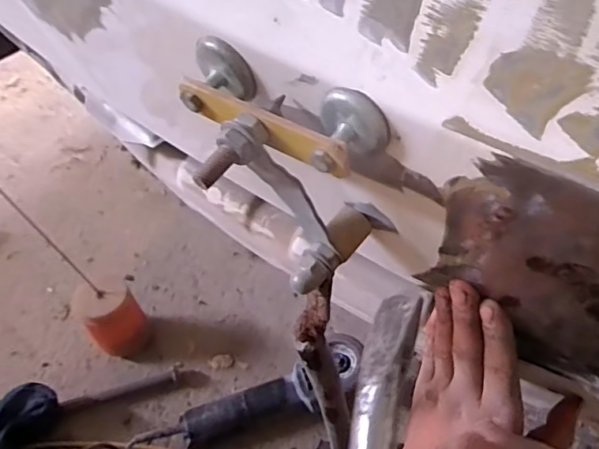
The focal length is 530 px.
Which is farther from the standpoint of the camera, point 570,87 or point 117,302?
point 117,302

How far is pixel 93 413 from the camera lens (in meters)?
0.83

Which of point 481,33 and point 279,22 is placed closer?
point 481,33

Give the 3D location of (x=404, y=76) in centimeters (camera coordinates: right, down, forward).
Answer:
(4.3, -6.1, 22.0)

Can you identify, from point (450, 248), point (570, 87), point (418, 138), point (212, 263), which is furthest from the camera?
point (212, 263)

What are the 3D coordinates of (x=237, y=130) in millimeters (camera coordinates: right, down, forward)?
(-27, -41, 239)

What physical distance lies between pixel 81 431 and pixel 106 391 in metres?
0.07

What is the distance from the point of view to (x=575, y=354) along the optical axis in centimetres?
28.0

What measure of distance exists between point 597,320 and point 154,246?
90.8cm

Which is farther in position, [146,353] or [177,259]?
[177,259]

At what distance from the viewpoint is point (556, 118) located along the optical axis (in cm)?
19.3

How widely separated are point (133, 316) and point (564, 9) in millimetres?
784

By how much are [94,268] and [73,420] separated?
29.0 cm

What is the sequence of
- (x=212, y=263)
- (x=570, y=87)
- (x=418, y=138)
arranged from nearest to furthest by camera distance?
1. (x=570, y=87)
2. (x=418, y=138)
3. (x=212, y=263)

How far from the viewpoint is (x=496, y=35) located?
0.635 feet

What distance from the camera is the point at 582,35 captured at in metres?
0.18

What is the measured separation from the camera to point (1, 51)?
0.75m

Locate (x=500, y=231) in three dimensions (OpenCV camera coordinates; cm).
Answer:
(9.3, 0.3, 24.0)

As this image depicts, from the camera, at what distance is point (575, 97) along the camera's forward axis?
7.36 inches

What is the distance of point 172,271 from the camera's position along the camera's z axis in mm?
1014

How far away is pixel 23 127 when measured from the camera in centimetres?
126.9

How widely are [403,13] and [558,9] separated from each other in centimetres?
5.7

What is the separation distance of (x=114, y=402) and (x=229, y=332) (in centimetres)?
20.5
